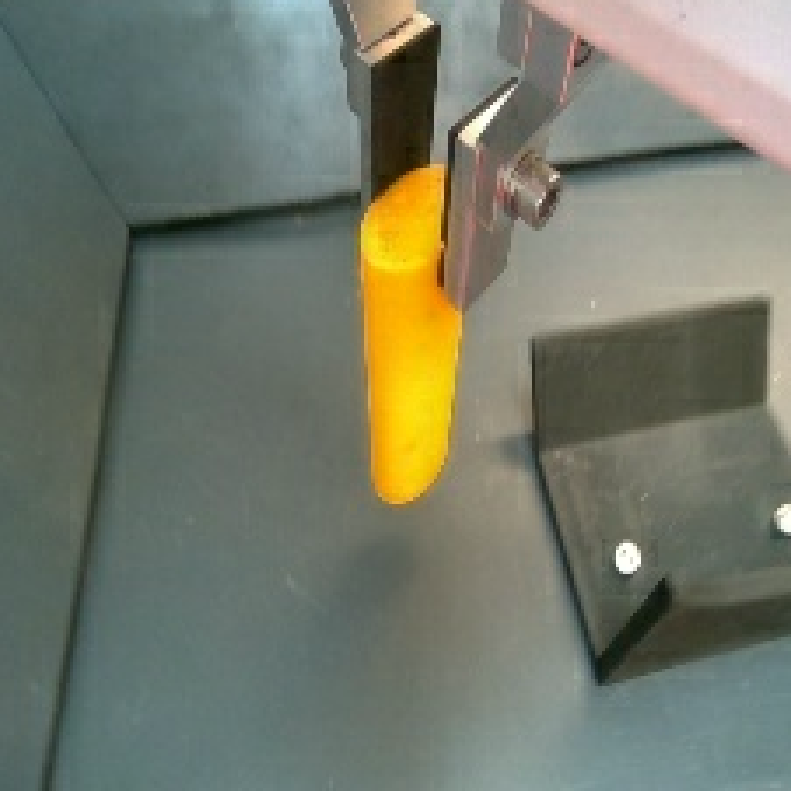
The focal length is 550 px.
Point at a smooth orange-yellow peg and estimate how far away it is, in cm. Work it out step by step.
Pixel: (414, 334)
Edge pixels: (405, 177), (420, 492)
Size in pixels = √((420 − 405)² + (492 − 177)²) = 315 px
Physical size ≈ 9.6 cm
Distance from the camera = focal length × physical size ÷ size in pixels = 550 × 9.6 ÷ 315 = 16.8 cm
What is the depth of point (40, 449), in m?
0.235
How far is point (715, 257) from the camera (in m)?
0.325
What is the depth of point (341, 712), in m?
0.211
